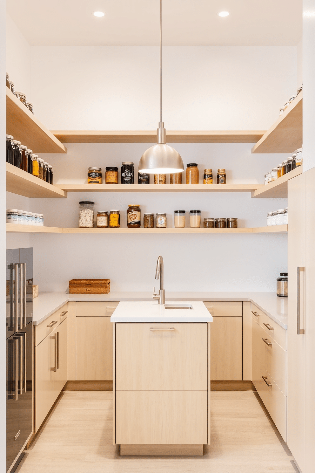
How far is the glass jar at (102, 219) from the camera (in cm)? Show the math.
Opposite edges: (102, 211), (102, 227)
True span ~ 15.5 cm
Span in pixels = 227 - 211 = 16 px
Focal length ~ 400 px
Depth = focal length * true span / span in pixels = 400 * 15.5 / 16 = 387.5 cm
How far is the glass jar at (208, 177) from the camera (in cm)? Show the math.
Opposite edges: (208, 168), (208, 184)
True span ~ 14.4 cm
Span in pixels = 184 - 168 = 16 px
Depth = focal length * true span / span in pixels = 400 * 14.4 / 16 = 360.0 cm
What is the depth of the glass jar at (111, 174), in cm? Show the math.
Opposite edges: (111, 166), (111, 184)
True span ~ 16.2 cm
Span in pixels = 184 - 166 = 18 px
Depth = focal length * true span / span in pixels = 400 * 16.2 / 18 = 360.0 cm
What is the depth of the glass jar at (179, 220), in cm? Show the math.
Opposite edges: (179, 210), (179, 227)
True span ~ 16.2 cm
Span in pixels = 227 - 210 = 17 px
Depth = focal length * true span / span in pixels = 400 * 16.2 / 17 = 381.2 cm
